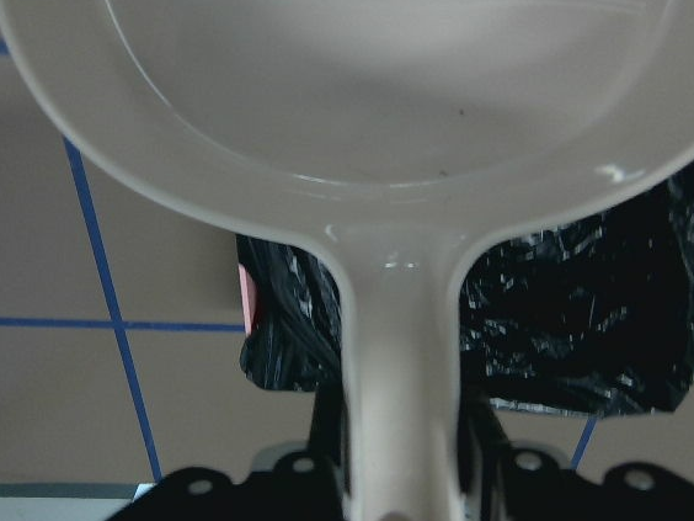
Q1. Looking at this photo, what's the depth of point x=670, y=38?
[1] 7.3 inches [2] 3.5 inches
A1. [1]

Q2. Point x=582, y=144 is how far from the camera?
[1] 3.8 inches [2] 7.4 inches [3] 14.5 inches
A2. [2]

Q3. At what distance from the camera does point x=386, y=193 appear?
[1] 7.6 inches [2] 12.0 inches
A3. [1]

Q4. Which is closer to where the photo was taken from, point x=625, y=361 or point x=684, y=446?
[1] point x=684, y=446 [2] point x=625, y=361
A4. [2]

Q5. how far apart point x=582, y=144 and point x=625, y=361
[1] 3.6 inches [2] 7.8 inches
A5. [2]

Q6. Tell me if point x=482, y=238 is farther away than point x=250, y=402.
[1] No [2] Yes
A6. [1]

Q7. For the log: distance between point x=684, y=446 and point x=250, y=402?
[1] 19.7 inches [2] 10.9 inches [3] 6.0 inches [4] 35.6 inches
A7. [1]

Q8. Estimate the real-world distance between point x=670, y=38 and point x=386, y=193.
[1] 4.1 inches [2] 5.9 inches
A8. [1]

